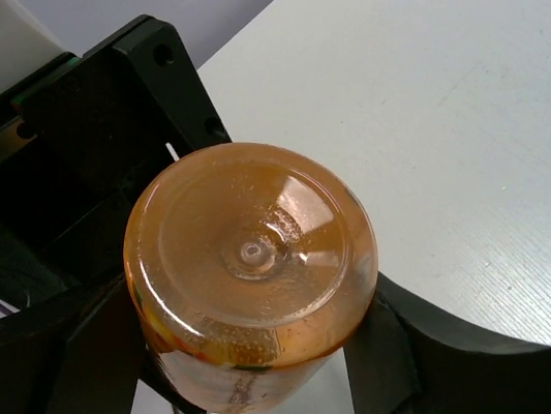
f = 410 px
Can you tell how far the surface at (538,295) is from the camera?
31.4 cm

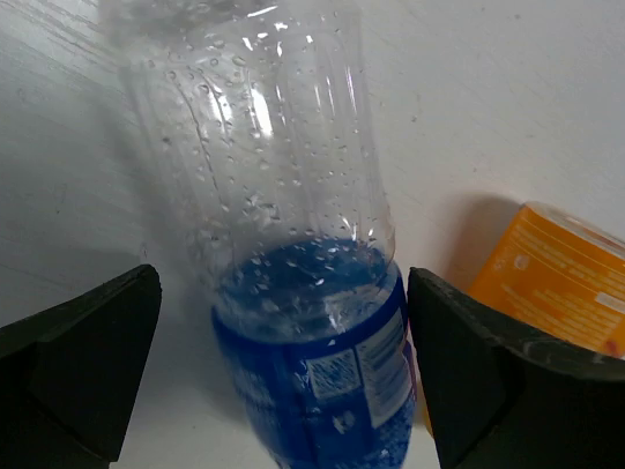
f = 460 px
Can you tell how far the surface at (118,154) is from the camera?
14.5 cm

